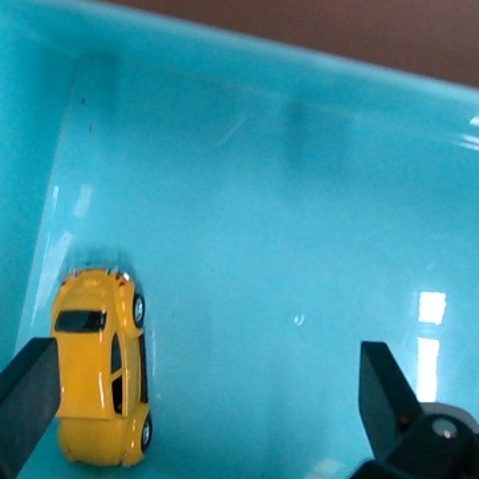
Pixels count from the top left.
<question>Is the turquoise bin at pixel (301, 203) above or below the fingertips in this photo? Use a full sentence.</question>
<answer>In the photo, the turquoise bin at pixel (301, 203) is above the fingertips.</answer>
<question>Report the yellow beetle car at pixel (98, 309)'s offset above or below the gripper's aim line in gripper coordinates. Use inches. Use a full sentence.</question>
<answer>The up/down offset of the yellow beetle car at pixel (98, 309) from the tool axis, in the gripper frame, is 0.8 in down.</answer>
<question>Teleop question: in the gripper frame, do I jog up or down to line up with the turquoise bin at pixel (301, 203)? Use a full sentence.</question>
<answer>To aim directly at the turquoise bin at pixel (301, 203), the end effector must shift, in its own frame, up.</answer>
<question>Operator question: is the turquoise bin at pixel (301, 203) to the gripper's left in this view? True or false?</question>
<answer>false</answer>
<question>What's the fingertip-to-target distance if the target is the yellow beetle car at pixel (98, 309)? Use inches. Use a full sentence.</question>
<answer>From the fingertips, the distance to the yellow beetle car at pixel (98, 309) comes to 4.3 in.</answer>
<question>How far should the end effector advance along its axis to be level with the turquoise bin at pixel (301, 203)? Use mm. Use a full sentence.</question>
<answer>Only counting the approach direction, the turquoise bin at pixel (301, 203) is forward of the fingertip plane by 104 mm.</answer>
